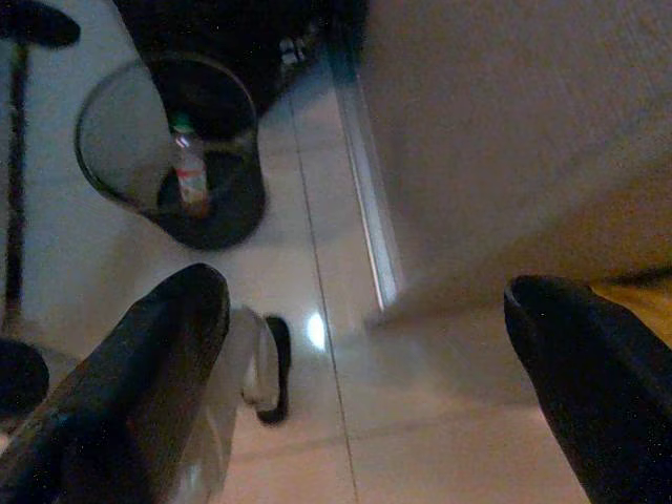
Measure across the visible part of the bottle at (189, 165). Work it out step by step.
Real span ≈ 4.8 cm
Opposite edges: (175, 167), (204, 164)
Span in the image = √((204 - 175)² + (167 - 164)²) = 29 px
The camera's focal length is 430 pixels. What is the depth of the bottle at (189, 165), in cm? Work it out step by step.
Depth = focal length · real span / span in the image = 430 · 4.8 / 29 = 71.2 cm
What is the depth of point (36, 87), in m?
0.837
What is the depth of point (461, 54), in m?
0.412
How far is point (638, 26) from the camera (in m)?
0.223
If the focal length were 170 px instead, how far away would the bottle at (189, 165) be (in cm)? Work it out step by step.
Depth = focal length · real span / span in the image = 170 · 4.8 / 29 = 28.1 cm
